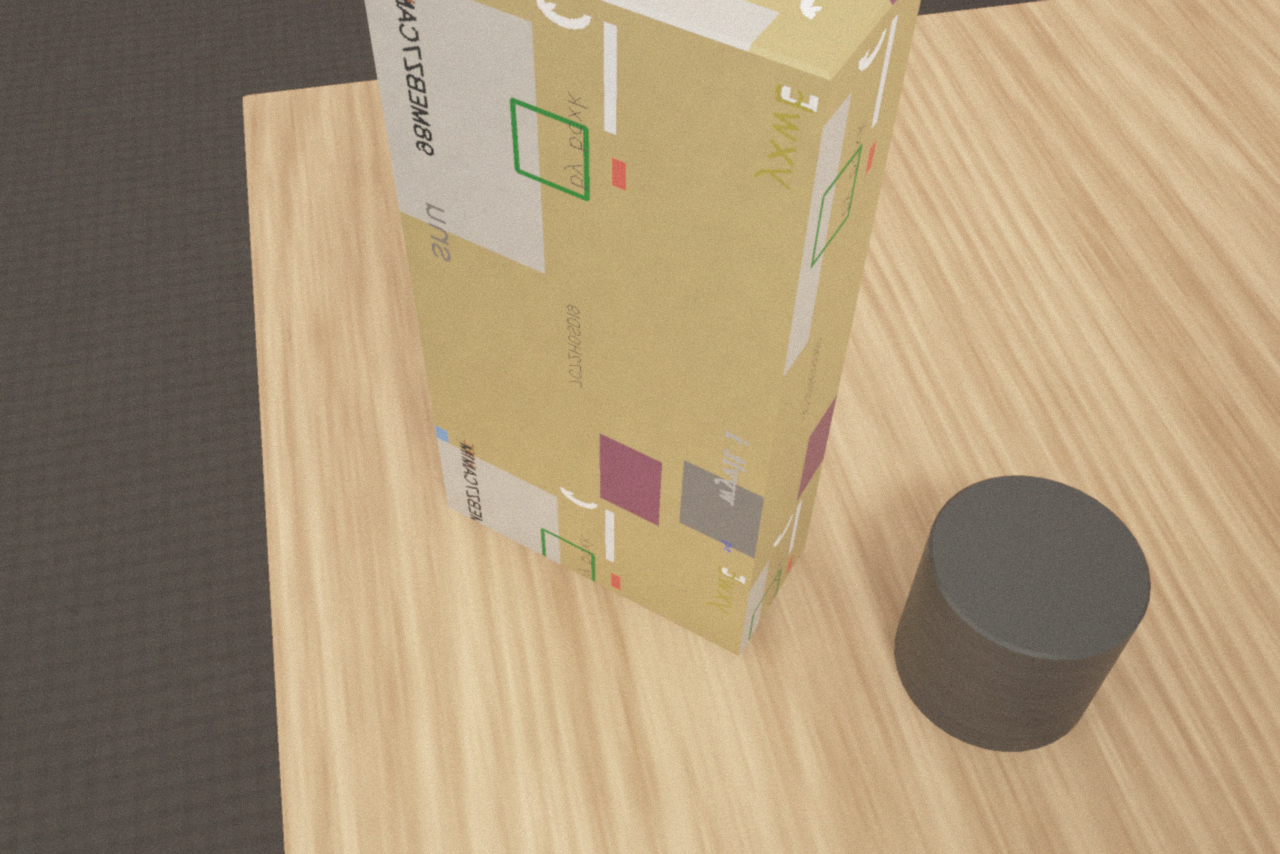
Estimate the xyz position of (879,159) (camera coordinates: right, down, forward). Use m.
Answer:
(0.043, -0.048, 0.228)

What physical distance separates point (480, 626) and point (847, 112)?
169mm

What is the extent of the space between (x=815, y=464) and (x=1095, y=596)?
0.067 meters

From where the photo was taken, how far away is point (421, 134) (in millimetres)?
238

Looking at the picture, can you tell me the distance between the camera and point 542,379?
27.3cm

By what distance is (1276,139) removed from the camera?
0.443 m

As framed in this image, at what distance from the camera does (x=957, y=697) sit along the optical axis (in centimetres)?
28.6

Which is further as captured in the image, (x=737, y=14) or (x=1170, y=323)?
(x=1170, y=323)

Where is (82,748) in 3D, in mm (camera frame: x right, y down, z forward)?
(-475, 274, 1091)

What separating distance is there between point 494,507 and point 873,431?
0.109 meters

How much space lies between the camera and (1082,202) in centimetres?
42.0

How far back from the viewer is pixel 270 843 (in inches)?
41.02

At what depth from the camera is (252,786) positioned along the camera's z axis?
3.518 ft

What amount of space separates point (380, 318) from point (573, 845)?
0.561 feet

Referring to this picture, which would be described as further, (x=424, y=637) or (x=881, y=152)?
(x=424, y=637)

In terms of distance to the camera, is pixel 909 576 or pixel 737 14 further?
pixel 909 576

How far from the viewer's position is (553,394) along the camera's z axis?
274 millimetres
